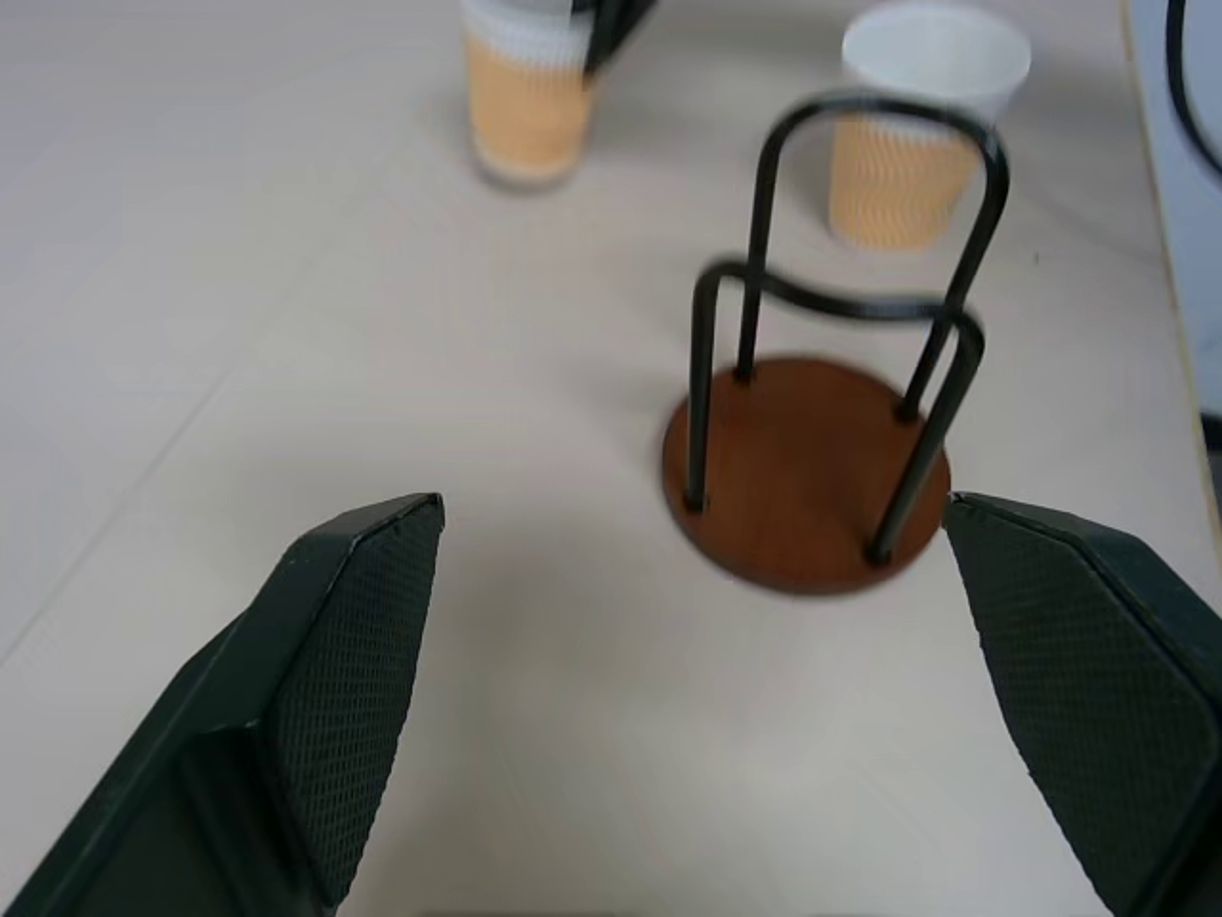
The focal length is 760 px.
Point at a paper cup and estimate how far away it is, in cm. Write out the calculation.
Location: (531, 96)
Opposite edges: (470, 92), (590, 92)
Size in the image = 590 - 470 = 120 px
Physical size: about 5.5 cm
Distance = focal length * physical size / size in the image = 760 * 5.5 / 120 = 34.8 cm
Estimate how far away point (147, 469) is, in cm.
30.2
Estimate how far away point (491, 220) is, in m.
0.378
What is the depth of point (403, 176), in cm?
40.3
